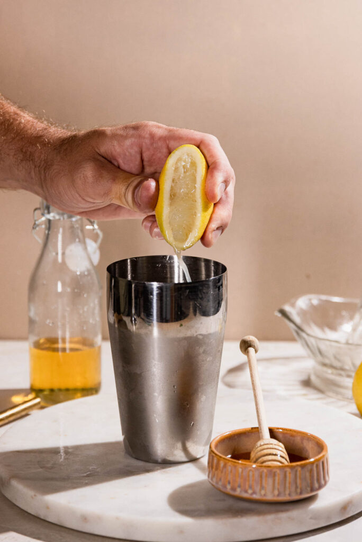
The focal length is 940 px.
Q: Work out how far the lemon at x=183, y=198 is from the camera's viewpoint.
A: 762 mm.
Q: Now determine: the point at x=360, y=8 or the honey dipper at x=265, y=444, which is farther from the camera?
A: The point at x=360, y=8.
Q: Identify whichever of the stainless steel shaker and the glass bottle lies farther from the camera.
A: The glass bottle.
